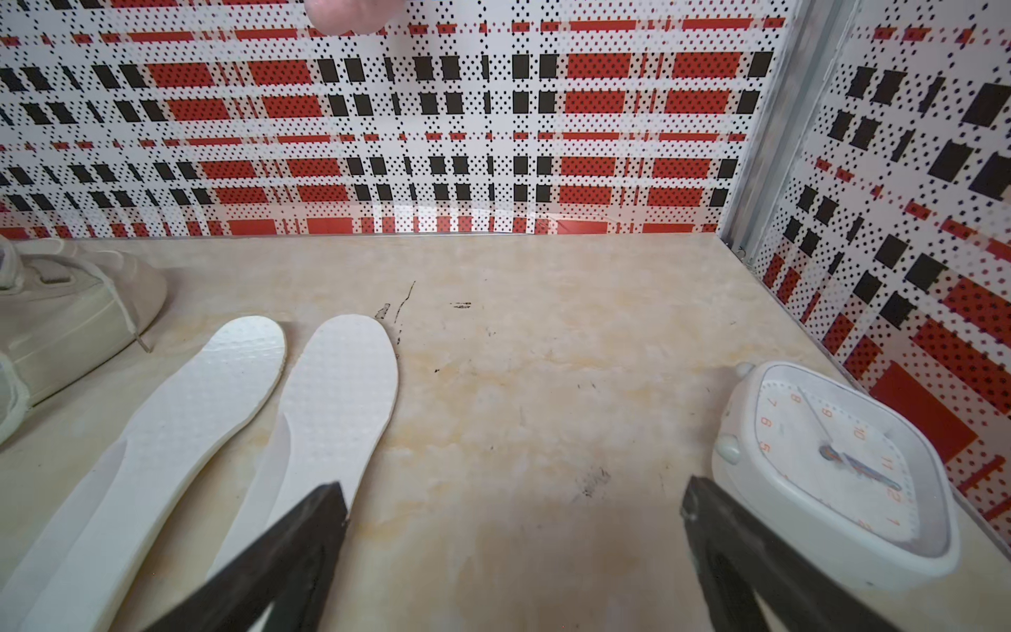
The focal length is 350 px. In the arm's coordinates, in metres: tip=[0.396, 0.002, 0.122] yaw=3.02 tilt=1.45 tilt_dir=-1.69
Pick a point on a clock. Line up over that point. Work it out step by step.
Clock: at (836, 465)
Spot straight below the gripper: below the picture
Offset right in the picture ≈ 0.154 m
Offset up in the picture ≈ 0.052 m
Picture right, in the arm's axes = (cos(yaw), sin(yaw)) = (cos(3.02), sin(3.02)) = (-0.993, 0.121)
Picture up, in the arm's axes = (-sin(yaw), cos(yaw)) = (-0.121, -0.993)
Move = offset right · picture right + offset up · picture up = 0.154 · (-0.993, 0.121) + 0.052 · (-0.121, -0.993) = (-0.159, -0.033) m
Target = tip + move = (0.396, 0.002) + (-0.159, -0.033) = (0.237, -0.031) m
Length of the move = √((-0.159)² + (-0.033)²) = 0.162 m
Lined up already (within 0.02 m)? 0.162 ≥ 0.02, so no
